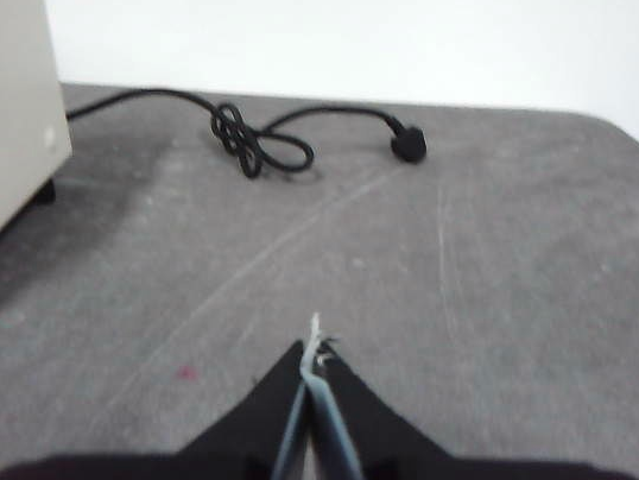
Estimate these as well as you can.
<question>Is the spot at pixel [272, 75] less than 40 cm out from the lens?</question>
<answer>No</answer>
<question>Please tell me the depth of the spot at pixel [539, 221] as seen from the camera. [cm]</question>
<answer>The spot at pixel [539, 221] appears at a camera distance of 44.1 cm.</answer>
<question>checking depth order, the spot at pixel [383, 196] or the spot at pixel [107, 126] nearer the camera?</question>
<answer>When the spot at pixel [383, 196] and the spot at pixel [107, 126] are compared by distance to the camera, the closer is the spot at pixel [383, 196].</answer>
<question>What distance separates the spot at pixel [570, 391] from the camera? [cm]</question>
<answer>From where the picture was taken, the spot at pixel [570, 391] is about 28.3 cm away.</answer>
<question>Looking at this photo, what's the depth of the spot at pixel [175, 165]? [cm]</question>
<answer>From where the picture was taken, the spot at pixel [175, 165] is about 49.4 cm away.</answer>
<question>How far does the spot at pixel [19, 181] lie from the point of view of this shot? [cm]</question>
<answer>The spot at pixel [19, 181] is at a depth of 35.9 cm.</answer>
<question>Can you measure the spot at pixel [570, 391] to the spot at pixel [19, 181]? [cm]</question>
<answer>The spot at pixel [19, 181] lies at a distance from the spot at pixel [570, 391] of about 36.1 cm.</answer>
